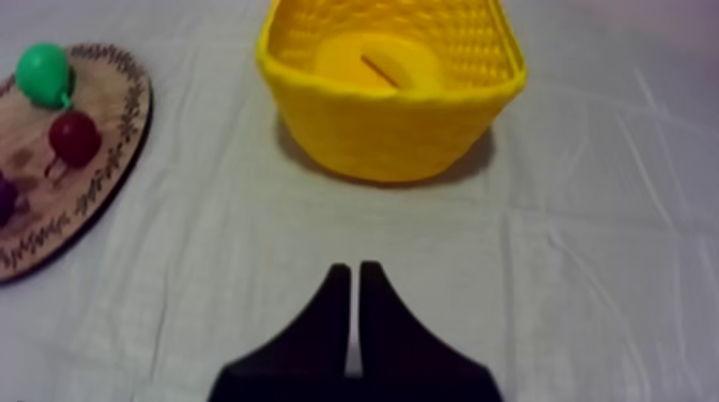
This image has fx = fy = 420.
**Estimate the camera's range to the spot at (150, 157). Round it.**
32 cm

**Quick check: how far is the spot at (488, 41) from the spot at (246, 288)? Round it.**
27 cm

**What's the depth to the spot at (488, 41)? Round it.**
32 cm

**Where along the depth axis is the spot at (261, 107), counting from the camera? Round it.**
35 cm

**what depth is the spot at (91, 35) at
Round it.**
41 cm

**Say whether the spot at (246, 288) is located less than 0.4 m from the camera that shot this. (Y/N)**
Y

